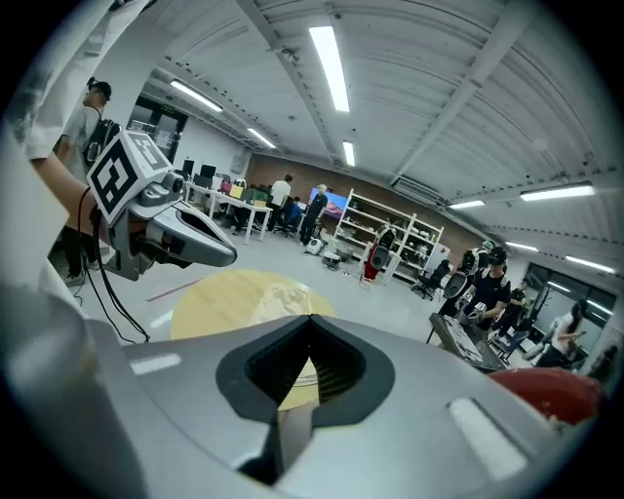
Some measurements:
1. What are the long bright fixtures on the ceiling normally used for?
Lighting the room.
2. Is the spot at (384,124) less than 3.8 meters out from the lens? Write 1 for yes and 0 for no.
1
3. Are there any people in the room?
Yes, several people.
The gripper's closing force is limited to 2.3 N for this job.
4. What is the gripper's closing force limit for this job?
The closing force limit is 2.3 N.
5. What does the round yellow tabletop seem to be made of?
It seems to be made of wood or a wood-like material.
